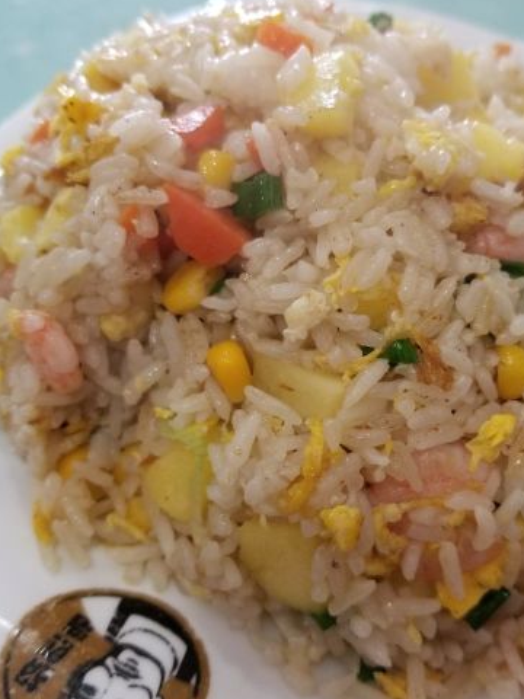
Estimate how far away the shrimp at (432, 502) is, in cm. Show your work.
Endpoints: (438, 446), (438, 577)
Actual size ≈ 2.5 cm
Size in pixels = 577 - 446 = 131 px
Focal length ≈ 760 px
Distance = focal length · actual size / size in pixels = 760 · 2.5 / 131 = 14.5 cm
